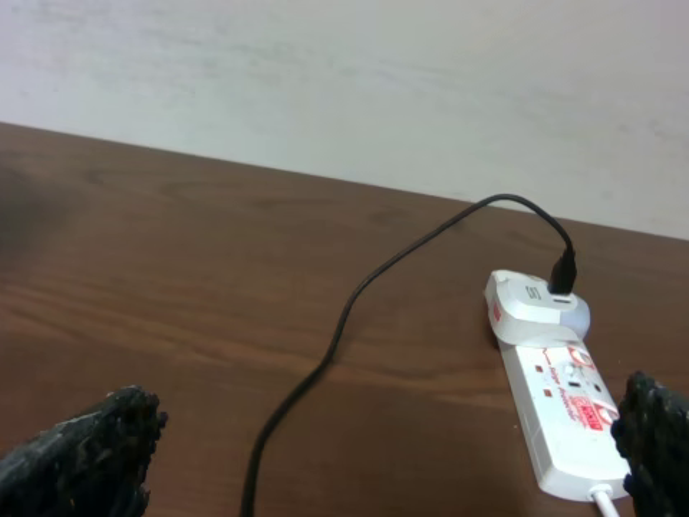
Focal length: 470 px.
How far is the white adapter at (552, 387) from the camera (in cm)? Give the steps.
Actual size: about 6.3 cm
Edge pixels: (514, 399), (598, 374)
Size in the image = sqrt((598 - 514)^2 + (399 - 374)^2) = 88 px
Distance from the camera = focal length * actual size / size in the image = 470 * 6.3 / 88 = 33.6 cm
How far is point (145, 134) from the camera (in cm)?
59.8
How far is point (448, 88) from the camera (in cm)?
55.4
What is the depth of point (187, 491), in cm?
23.9
